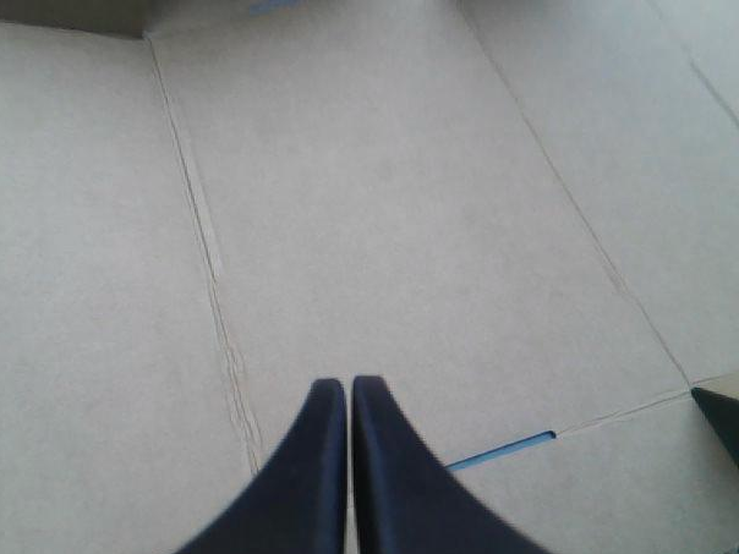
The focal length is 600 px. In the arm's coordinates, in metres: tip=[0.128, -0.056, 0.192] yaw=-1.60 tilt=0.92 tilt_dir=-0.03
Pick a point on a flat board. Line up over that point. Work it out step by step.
Flat board: pixel (386, 219)
Spot straight below the gripper: (352, 530)
Offset right in the picture ≈ 0.022 m
Offset up in the picture ≈ 0.148 m
Picture right, in the arm's axes = (cos(yaw), sin(yaw)) = (cos(-1.60), sin(-1.60)) = (-0.029, -1.000)
Picture up, in the arm's axes = (-sin(yaw), cos(yaw)) = (1.000, -0.029)
Move = offset right × picture right + offset up × picture up = 0.022 × (-0.029, -1.000) + 0.148 × (1.000, -0.029) = (0.147, -0.026) m
Target = tip + move = (0.128, -0.056) + (0.147, -0.026) = (0.275, -0.082) m
Distance to move = √(0.147² + (-0.026)²) = 0.149 m
Already lined up (within 0.02 m)? 0.149 ≥ 0.02, so no
